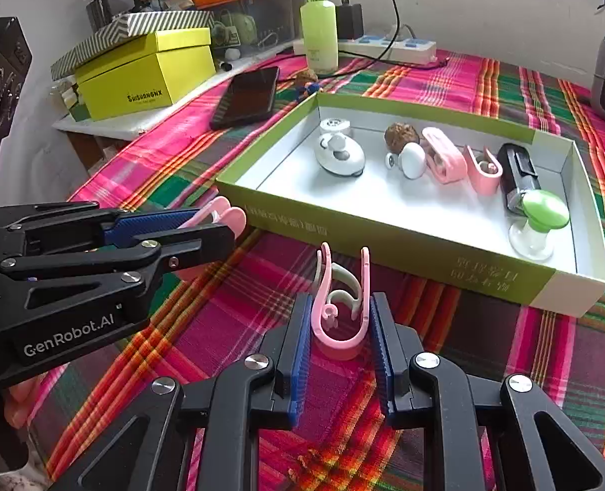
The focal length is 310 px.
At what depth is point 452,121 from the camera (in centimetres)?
21.7

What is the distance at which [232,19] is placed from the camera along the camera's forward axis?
0.503 m

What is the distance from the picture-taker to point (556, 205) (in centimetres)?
13.3

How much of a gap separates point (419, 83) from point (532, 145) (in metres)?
0.185

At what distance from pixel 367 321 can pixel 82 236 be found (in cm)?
14.4

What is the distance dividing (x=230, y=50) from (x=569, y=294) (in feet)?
2.251

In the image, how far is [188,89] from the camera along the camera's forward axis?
455 millimetres

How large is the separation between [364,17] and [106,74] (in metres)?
0.544

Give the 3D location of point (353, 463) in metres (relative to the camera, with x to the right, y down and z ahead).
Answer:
(0.019, 0.096, 0.109)

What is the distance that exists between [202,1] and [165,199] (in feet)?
1.711

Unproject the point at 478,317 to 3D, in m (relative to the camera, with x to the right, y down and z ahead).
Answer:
(0.091, 0.040, 0.140)

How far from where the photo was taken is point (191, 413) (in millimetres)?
68

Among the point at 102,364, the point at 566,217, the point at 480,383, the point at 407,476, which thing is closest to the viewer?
the point at 480,383

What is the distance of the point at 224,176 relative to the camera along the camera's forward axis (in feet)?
0.641

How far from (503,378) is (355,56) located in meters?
0.498

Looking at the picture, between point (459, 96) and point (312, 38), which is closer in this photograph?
point (459, 96)

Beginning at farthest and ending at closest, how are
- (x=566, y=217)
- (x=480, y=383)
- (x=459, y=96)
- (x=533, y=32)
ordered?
(x=533, y=32) > (x=459, y=96) > (x=566, y=217) > (x=480, y=383)

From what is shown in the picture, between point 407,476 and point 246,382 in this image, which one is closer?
point 246,382

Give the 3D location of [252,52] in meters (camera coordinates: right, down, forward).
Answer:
(-0.117, -0.404, 0.556)

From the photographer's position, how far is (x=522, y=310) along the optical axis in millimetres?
133

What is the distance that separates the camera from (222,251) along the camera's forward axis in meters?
0.148

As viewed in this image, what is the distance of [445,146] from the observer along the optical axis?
0.197 m
